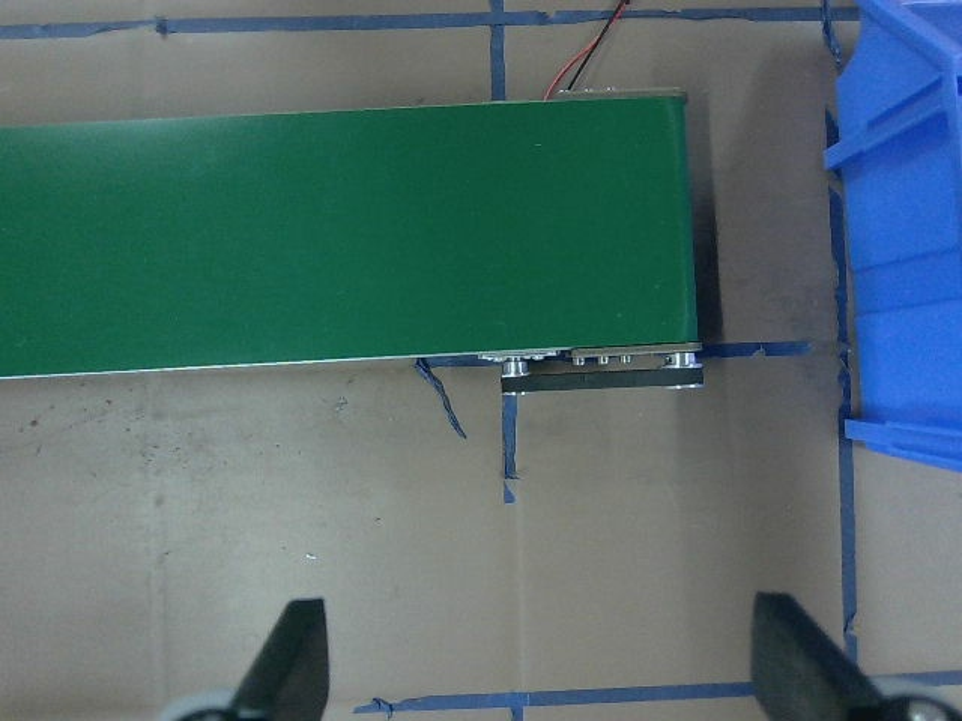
fingertip-to-blue plastic bin at (896, 153) displacement ... right: 0.238 meters, up: 0.153 meters, forward: 0.282 meters
